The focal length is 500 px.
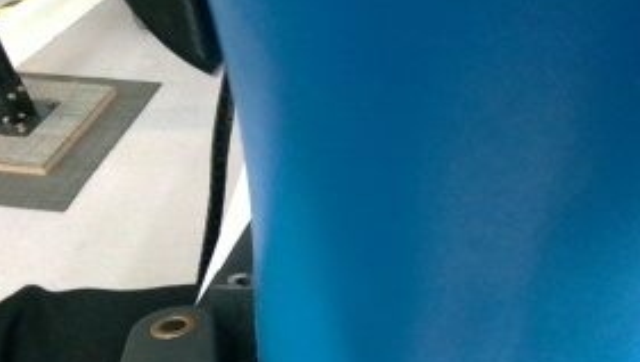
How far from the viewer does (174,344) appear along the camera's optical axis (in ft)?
0.23

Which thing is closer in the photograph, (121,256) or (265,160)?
(265,160)

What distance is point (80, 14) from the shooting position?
6.930 feet

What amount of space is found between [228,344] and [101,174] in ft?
4.42

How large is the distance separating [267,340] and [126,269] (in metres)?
1.09

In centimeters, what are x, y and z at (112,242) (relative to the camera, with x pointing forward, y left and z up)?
(112.9, 45.5, -13.8)

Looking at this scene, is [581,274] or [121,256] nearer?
[581,274]

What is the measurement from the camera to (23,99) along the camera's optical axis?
1473 mm

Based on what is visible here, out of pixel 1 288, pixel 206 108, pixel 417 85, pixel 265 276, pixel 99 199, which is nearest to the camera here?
pixel 417 85

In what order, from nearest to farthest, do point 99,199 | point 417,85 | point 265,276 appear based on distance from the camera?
point 417,85 < point 265,276 < point 99,199

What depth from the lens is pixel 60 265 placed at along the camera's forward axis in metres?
1.08

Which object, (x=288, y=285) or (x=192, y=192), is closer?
(x=288, y=285)

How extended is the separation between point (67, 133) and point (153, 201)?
40.8cm

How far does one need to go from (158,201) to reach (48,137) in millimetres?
433

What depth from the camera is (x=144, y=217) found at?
46.80 inches

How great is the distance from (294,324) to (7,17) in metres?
2.48

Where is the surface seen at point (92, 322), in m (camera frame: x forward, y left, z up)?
(0.320, 0.143, -0.090)

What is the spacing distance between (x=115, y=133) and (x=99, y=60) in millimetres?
478

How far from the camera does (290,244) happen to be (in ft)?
0.18

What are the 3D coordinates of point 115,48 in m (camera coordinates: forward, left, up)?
(1.870, 0.728, 0.470)

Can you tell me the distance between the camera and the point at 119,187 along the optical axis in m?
1.27

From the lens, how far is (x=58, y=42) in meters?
1.92

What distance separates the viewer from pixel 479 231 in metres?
0.04
